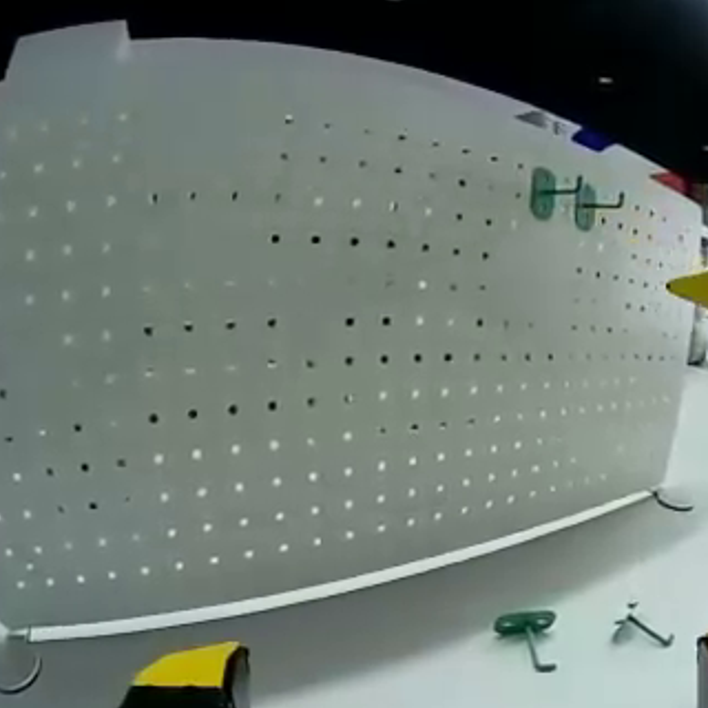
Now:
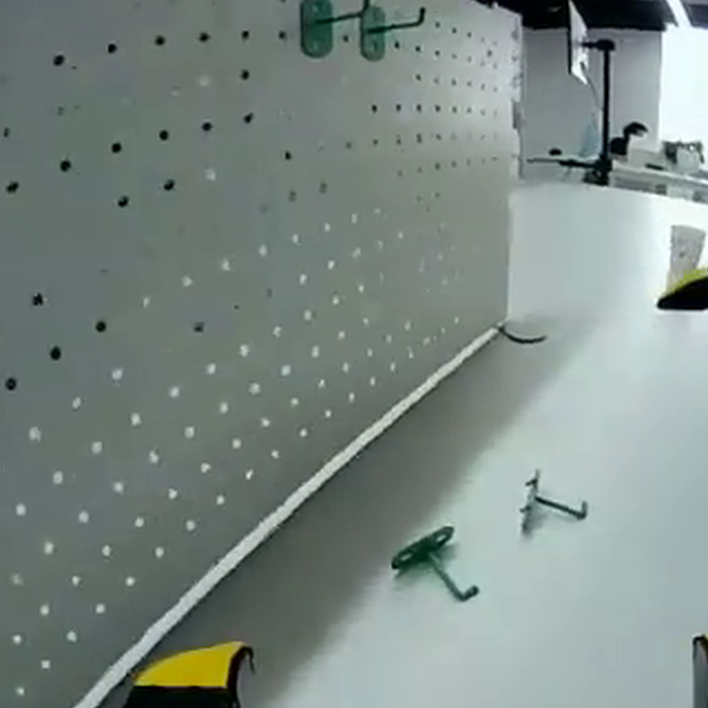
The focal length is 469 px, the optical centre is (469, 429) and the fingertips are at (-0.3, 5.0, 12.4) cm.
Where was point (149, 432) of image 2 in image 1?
[316, 456]
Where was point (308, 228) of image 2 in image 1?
[498, 353]
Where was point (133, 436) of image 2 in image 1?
[304, 453]
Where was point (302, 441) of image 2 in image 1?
[447, 518]
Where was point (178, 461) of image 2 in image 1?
[333, 488]
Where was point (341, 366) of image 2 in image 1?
[504, 470]
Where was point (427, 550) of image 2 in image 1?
[527, 625]
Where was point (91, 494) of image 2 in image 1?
[260, 475]
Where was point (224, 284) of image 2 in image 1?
[422, 371]
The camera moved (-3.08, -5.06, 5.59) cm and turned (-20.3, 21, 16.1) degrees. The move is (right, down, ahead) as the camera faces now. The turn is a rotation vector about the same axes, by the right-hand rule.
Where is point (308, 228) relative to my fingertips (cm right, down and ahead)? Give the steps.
Match in image 1: (498, 353)
Lens distortion: too large to triangulate
Depth ≈ 25.6 cm
Right of the camera ≈ -9.8 cm
Down from the camera ≈ -12.2 cm
Offset = (right, down, depth) - fingertips = (-9.8, -12.2, 25.6) - (-0.3, 5.0, 12.4) = (-9.5, -17.2, 13.2) cm
Between the fingers? no
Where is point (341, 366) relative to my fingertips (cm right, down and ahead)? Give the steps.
Match in image 1: (504, 470)
Lens distortion: small
With the camera's turn undone = (504, 470) rotated by (20.3, -21, -16.1) degrees = (313, 313)
Shift in y = 313 - 366 = -53 px
Pixels from centre = 313 - 429 = -116 px
Depth = (focal length * move down - pixels from centre * move ahead) / shift = (469 * (-5.06) - (-116) * 5.59) / (-53) = (-2373.14 - (-648.44)) / (-53) = -1724.7 / (-53) = 32.5 cm
Right of the camera ≈ -9.2 cm
Down from the camera ≈ -4.5 cm
Offset = (right, down, depth) - fingertips = (-9.2, -4.5, 32.5) - (-0.3, 5.0, 12.4) = (-8.9, -9.5, 20.1) cm
Between the fingers? no
